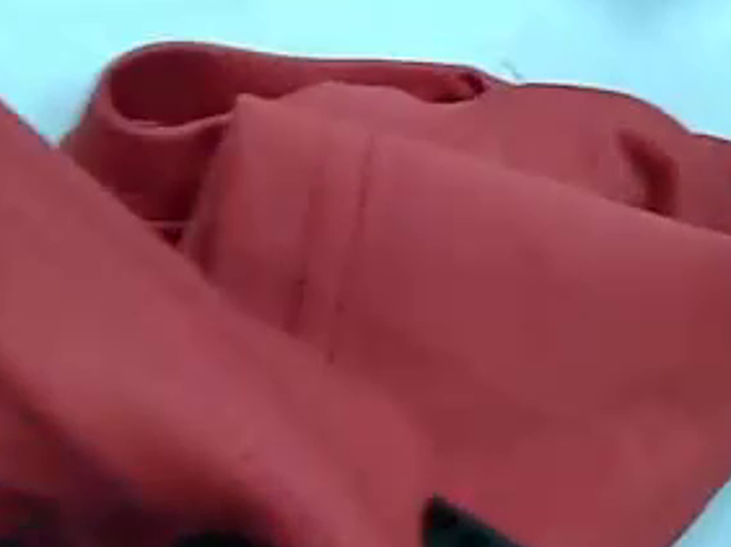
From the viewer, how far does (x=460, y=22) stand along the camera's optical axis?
0.651 feet

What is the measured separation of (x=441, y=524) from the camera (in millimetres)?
125

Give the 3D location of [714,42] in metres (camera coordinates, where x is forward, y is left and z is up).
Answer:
(0.195, -0.057, 0.038)

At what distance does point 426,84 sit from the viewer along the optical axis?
190mm

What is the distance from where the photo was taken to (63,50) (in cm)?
20.5

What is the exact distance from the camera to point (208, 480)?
4.51 inches

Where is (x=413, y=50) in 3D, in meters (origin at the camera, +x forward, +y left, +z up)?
(0.199, -0.008, 0.037)

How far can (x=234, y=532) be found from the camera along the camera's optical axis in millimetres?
119

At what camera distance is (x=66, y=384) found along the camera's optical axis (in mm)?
111

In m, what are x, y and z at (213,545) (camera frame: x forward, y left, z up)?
(0.118, 0.015, -0.028)

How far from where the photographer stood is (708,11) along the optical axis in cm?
19.5

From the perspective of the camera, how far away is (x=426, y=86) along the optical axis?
0.623 feet

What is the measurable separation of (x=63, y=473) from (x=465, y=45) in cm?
11.2
